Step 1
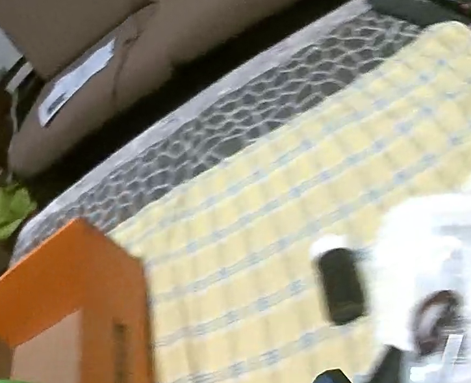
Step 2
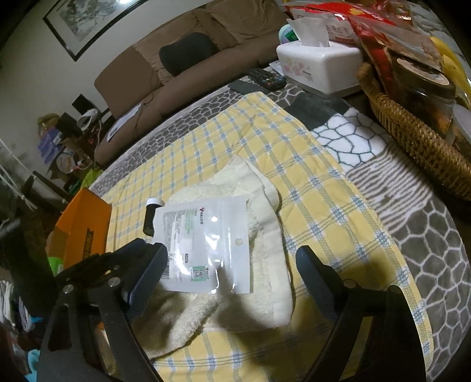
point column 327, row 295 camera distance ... 6.3 cm
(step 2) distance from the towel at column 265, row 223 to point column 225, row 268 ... 5.7 cm
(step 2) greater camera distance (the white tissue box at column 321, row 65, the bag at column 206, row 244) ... the white tissue box
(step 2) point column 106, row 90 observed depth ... 113.4 cm
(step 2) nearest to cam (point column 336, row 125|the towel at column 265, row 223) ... the towel at column 265, row 223
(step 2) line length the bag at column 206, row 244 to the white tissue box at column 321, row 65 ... 30.3 cm
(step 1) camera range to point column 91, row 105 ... 101.3 cm
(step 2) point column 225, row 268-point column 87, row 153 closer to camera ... point column 225, row 268
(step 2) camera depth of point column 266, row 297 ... 13.7 cm
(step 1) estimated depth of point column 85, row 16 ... 133.9 cm
